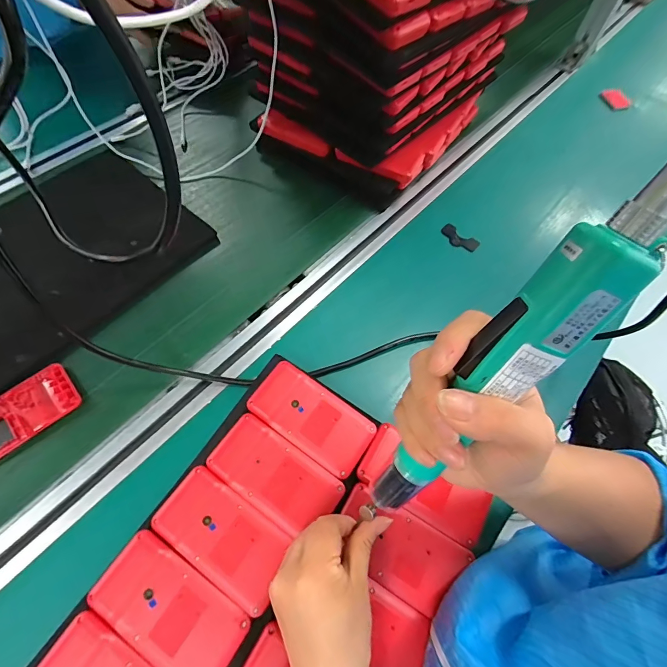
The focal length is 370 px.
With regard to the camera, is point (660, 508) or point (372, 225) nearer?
point (660, 508)

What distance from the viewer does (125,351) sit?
40.9 cm

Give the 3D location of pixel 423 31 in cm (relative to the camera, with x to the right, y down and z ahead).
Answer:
(9.8, -32.6, 40.4)

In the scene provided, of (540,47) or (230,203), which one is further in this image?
(540,47)

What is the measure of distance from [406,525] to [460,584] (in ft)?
0.197

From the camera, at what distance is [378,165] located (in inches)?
20.77

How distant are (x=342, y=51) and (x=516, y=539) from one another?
21.71 inches

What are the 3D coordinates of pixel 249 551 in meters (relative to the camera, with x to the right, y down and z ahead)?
(-0.071, 0.183, 0.315)

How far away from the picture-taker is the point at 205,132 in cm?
64.1

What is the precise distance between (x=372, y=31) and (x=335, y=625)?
0.518 metres

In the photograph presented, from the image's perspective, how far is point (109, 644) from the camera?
28.3cm

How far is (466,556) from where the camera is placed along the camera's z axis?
0.325 metres

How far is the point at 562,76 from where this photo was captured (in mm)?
832

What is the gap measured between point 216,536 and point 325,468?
0.107 metres

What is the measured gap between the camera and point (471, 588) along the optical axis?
0.276 meters

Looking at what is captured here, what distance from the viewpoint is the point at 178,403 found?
1.304ft

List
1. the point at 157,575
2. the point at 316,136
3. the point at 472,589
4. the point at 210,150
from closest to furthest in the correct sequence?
the point at 472,589, the point at 157,575, the point at 316,136, the point at 210,150

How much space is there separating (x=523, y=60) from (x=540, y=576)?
108.9 cm

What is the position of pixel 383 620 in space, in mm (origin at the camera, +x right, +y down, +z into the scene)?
(40, 230, 300)

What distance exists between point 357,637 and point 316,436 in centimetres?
15.6

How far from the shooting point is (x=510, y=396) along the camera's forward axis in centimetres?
18.3

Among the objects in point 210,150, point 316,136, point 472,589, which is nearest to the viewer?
point 472,589

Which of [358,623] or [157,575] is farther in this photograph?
[157,575]
